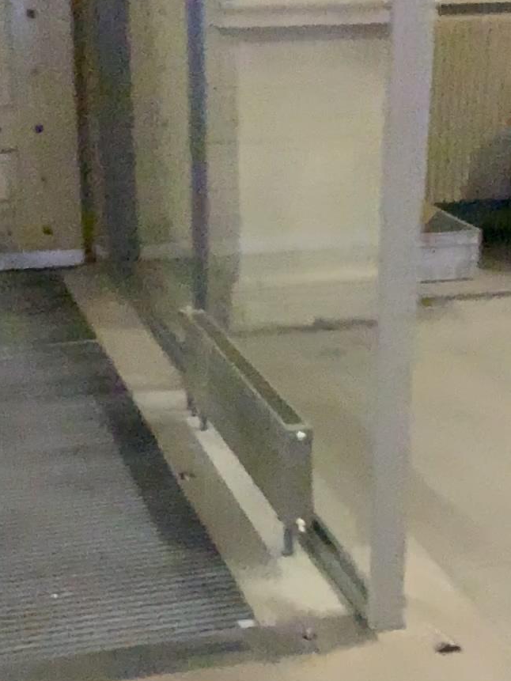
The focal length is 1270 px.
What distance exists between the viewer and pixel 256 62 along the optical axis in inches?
201

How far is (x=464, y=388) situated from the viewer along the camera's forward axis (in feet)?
15.3

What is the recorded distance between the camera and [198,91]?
4413 mm

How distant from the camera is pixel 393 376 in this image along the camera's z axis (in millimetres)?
3412

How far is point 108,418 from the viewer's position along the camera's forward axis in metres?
4.38

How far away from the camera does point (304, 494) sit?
346 cm

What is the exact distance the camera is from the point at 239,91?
16.7ft

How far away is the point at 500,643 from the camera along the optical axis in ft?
9.61

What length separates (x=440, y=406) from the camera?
4477 mm
